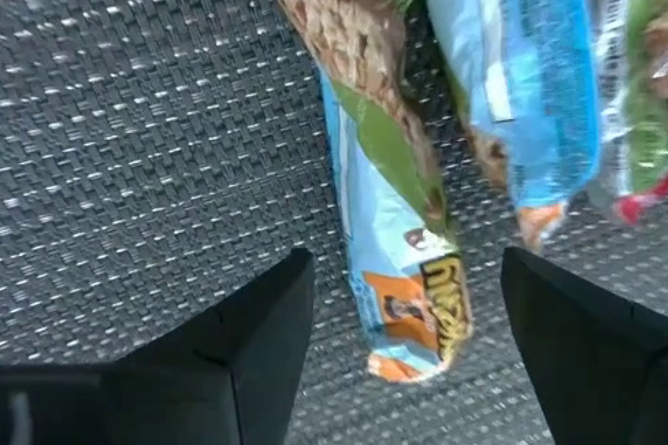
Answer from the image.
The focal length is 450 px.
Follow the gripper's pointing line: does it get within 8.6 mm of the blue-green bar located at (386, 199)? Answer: No
